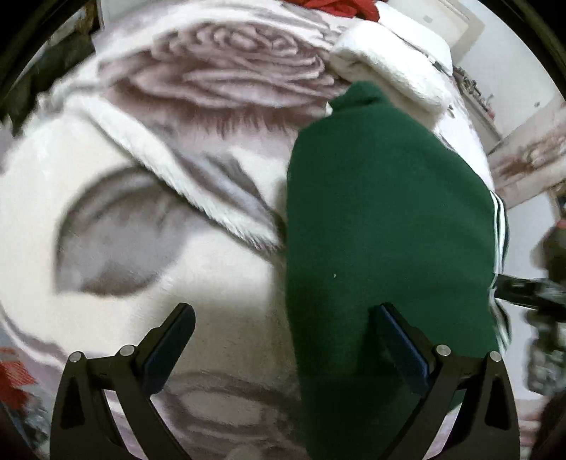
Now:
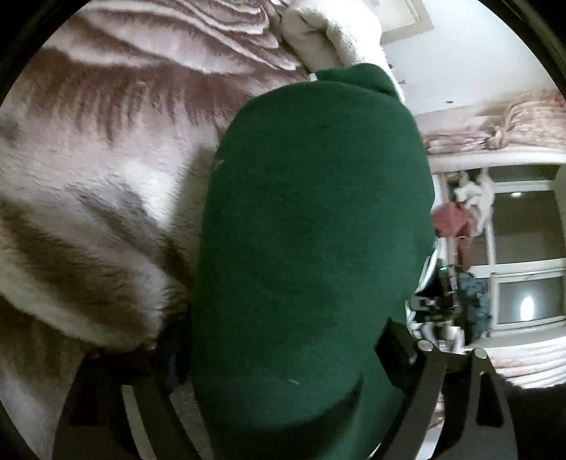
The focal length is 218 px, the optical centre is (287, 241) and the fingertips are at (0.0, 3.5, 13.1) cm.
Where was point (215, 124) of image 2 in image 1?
[285, 131]
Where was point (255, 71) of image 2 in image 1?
[314, 101]
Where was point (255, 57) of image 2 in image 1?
[313, 92]
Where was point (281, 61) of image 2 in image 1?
[337, 91]
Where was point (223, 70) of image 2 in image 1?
[289, 104]
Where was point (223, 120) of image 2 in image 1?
[290, 130]
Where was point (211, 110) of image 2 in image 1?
[282, 125]
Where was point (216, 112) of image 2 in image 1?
[285, 126]
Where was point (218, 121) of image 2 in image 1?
[287, 130]
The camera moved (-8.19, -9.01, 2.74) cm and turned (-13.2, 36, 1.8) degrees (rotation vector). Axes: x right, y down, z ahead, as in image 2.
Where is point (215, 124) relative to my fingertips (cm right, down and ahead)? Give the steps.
Same point in image 1: (285, 131)
Lens distortion: noticeable, but triangulation still works here
With the camera's turn undone = (285, 131) rotated by (13.2, -36, -1.8) degrees = (100, 14)
Disparity in x = 100 - 215 = -115 px
Pixels from centre = 100 - 287 = -187 px
Depth = (focal length × move right - pixels from centre × move ahead) / disparity = (218 × (-8.19) - (-187) × 2.74) / (-115) = (-1785.42 - (-512.38)) / (-115) = -1273.04 / (-115) = 11.1 cm
Right of the camera ≈ -4.3 cm
Down from the camera ≈ -7.0 cm
From the fingertips = (right, down, depth) - fingertips = (-4.3, -7.0, 11.1) - (0.0, 3.5, 13.1) = (-4.3, -10.5, -2.0) cm
If I closed now, would that point be between the fingertips? no
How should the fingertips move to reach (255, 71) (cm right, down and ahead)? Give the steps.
Same point in image 1: (314, 101)
Lens distortion: too large to triangulate
Depth ≈ 14.9 cm
Right of the camera ≈ -2.9 cm
Down from the camera ≈ -15.3 cm
From the fingertips = (right, down, depth) - fingertips = (-2.9, -15.3, 14.9) - (0.0, 3.5, 13.1) = (-2.9, -18.8, 1.8) cm
If I closed now, would that point be between the fingertips? no
